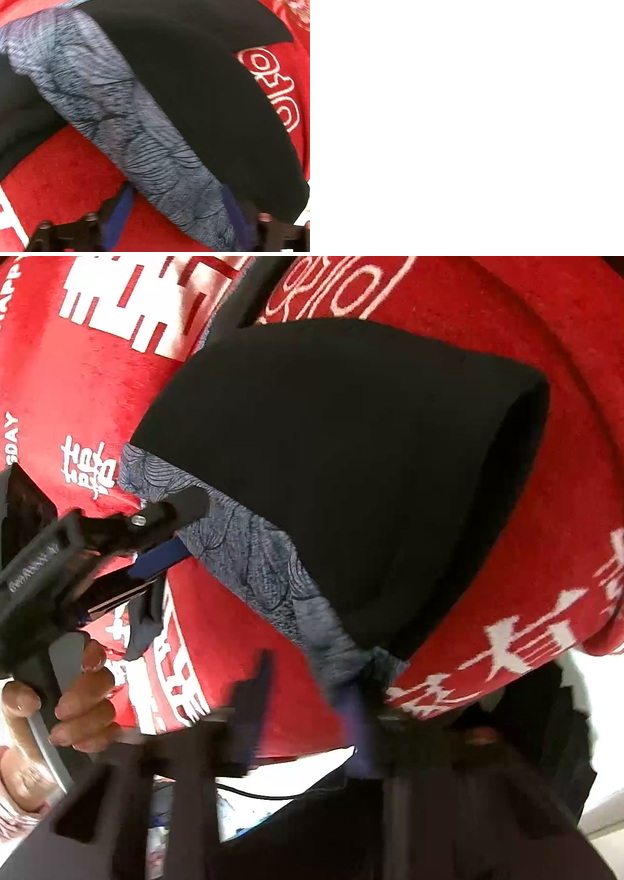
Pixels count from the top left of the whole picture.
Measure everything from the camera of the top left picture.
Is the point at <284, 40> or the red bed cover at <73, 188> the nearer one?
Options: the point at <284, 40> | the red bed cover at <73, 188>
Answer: the red bed cover at <73, 188>
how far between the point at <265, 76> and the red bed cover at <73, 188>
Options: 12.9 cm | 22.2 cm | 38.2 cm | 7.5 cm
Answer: 22.2 cm
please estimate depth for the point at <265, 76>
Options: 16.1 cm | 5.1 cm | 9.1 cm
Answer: 16.1 cm
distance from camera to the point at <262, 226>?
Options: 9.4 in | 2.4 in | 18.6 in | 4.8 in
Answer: 2.4 in
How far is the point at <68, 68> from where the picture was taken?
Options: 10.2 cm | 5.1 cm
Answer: 10.2 cm
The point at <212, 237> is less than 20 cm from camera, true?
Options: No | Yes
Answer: Yes
